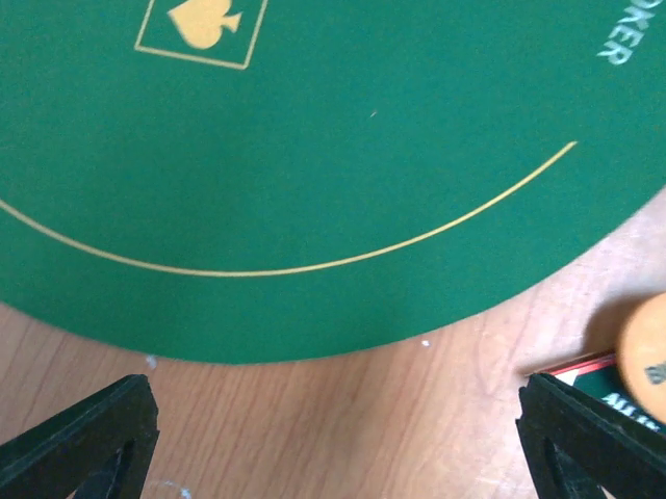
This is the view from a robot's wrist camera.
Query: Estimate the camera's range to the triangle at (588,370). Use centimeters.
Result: Somewhere near 14.9 centimeters.
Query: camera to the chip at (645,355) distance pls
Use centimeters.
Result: Estimated at 13.8 centimeters.
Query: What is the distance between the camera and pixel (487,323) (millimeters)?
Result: It's roughly 159 millimeters from the lens.
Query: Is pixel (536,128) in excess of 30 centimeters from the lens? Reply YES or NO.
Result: NO
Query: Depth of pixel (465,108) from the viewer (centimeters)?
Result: It's roughly 16.9 centimeters from the lens.
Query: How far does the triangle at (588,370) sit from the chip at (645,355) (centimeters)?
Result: About 1.9 centimeters.
